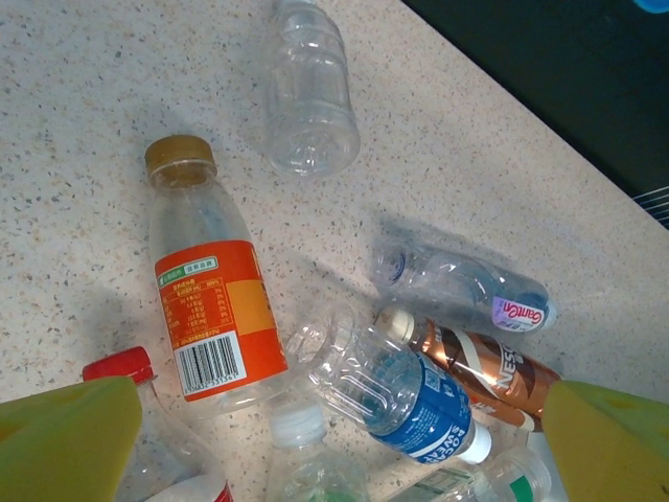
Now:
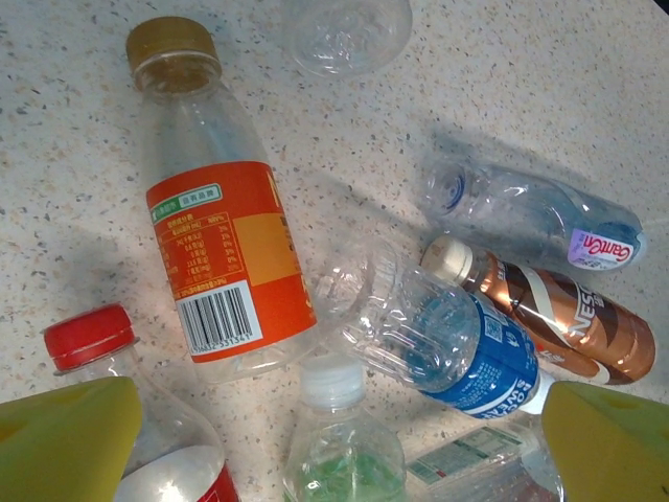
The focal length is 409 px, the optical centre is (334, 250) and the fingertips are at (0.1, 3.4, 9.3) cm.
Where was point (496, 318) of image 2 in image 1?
[435, 372]
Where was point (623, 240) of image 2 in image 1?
[535, 306]
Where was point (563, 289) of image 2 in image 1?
[489, 348]
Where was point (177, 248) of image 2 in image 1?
[180, 306]
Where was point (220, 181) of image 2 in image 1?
[216, 254]
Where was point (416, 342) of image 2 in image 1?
[367, 386]
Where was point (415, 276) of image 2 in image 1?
[369, 333]
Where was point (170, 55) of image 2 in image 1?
[180, 162]
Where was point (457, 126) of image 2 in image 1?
[400, 215]
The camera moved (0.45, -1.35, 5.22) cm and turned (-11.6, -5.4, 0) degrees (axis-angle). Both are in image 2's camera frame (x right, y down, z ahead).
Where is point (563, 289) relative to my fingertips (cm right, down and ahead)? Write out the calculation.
Same point in image 1: (489, 348)
Lens distortion: small
Without the rotation = (489, 348) rotated by (11.6, 5.4, 0) degrees = (530, 266)
Shift in x = 530 - 563 = -33 px
Pixels from centre = 530 - 334 = 196 px
Depth = (focal length × move right - pixels from centre × move ahead) / shift = (409 × 0.45 - 196 × 5.22) / (-33) = (184.05 - 1023.12) / (-33) = -839.07 / (-33) = 25.4 cm
Right of the camera ≈ 14.5 cm
Down from the camera ≈ 2.4 cm
From the fingertips = (right, down, depth) - fingertips = (14.5, 2.4, 25.4) - (0.1, 3.4, 9.3) = (14.4, -1.0, 16.1) cm
Between the fingers? no
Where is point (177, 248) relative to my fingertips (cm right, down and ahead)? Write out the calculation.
Same point in image 1: (180, 306)
Lens distortion: small
Without the rotation = (180, 306) rotated by (11.6, 5.4, 0) degrees = (224, 222)
Shift in x = 224 - 177 = 47 px
Pixels from centre = 224 - 334 = -110 px
Depth = (focal length × move right - pixels from centre × move ahead) / shift = (409 × 0.45 - (-110) × 5.22) / 47 = (184.05 - (-574.2)) / 47 = 758.25 / 47 = 16.1 cm
Right of the camera = (x - centre x) × depth / focal length = (177 - 334) × 16.1 / 409 = -6.2 cm
Down from the camera = (y - centre y) × depth / focal length = (248 - 250) × 16.1 / 409 = -0.1 cm
From the fingertips = (right, down, depth) - fingertips = (-6.2, -0.1, 16.1) - (0.1, 3.4, 9.3) = (-6.3, -3.5, 6.8) cm
Between the fingers? no
